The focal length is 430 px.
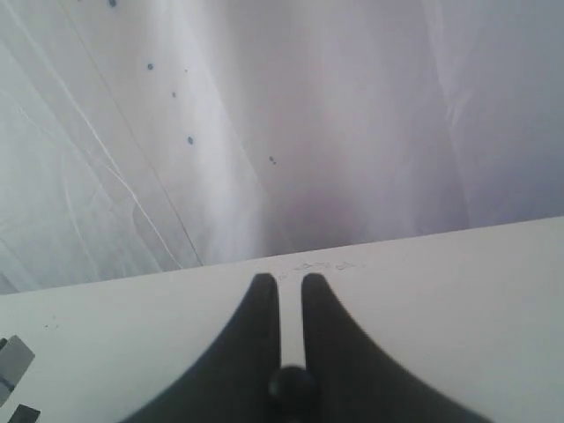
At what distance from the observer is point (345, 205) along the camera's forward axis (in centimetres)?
58.7

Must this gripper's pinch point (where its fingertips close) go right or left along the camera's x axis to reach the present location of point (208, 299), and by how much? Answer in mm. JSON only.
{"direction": "left", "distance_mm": 88}

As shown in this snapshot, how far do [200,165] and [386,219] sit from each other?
26.7cm

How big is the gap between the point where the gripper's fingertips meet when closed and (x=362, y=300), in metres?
0.326

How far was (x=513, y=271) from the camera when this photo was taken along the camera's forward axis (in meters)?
0.396

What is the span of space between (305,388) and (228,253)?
0.625 meters

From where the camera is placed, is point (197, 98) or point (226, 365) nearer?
point (226, 365)

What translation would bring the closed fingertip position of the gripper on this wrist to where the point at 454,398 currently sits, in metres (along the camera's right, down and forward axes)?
(0.123, 0.115, 0.197)

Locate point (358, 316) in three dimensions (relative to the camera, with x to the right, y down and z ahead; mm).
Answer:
(73, 118, 413)

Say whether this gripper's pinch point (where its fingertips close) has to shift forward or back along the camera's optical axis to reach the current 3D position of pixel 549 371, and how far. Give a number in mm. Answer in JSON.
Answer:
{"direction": "forward", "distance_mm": 192}

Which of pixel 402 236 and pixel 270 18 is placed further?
pixel 402 236

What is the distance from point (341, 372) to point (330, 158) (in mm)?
488

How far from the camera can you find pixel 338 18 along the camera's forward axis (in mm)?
459

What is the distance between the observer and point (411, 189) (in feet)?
1.806

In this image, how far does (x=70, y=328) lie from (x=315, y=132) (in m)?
0.397

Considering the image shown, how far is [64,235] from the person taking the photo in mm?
762

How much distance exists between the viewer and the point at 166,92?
563mm

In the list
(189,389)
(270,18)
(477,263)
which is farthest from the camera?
(270,18)

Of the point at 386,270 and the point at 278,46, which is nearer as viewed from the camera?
the point at 386,270

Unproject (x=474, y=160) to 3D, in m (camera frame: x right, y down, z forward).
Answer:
(0.225, -0.037, 0.510)

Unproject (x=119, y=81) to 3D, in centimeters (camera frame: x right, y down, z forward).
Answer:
(-21.2, -14.5, 57.1)

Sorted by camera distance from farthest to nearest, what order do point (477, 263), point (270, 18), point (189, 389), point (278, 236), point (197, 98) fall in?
1. point (278, 236)
2. point (197, 98)
3. point (270, 18)
4. point (477, 263)
5. point (189, 389)

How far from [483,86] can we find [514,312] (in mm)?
235

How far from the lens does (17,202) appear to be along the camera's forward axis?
74.2cm

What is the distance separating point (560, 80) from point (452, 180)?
151mm

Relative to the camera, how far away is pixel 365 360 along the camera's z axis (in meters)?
0.076

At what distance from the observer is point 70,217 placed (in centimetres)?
73.4
